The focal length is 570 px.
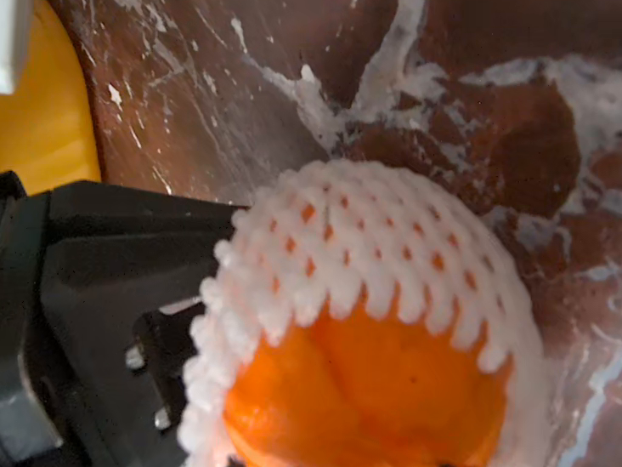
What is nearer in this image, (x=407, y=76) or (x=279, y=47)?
(x=407, y=76)

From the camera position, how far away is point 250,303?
0.374ft

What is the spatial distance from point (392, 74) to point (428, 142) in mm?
18

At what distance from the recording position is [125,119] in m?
0.259

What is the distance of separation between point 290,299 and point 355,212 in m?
0.022

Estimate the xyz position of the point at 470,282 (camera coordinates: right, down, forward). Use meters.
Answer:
(0.032, 0.009, 0.114)

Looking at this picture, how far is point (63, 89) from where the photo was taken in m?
0.257

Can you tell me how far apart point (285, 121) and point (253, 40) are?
25 millimetres

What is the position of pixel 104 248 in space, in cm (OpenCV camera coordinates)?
(-5.0, 0.3, 14.3)

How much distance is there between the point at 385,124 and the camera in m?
0.145

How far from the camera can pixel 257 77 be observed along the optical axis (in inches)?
6.87

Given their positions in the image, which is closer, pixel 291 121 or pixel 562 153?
pixel 562 153

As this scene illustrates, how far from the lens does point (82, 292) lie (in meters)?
0.130

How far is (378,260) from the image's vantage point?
0.367 ft

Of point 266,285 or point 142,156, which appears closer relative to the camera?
point 266,285

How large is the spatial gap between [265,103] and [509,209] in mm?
84

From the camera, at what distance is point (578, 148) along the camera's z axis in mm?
110

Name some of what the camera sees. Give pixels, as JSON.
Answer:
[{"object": "white foam net", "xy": [377, 230]}]
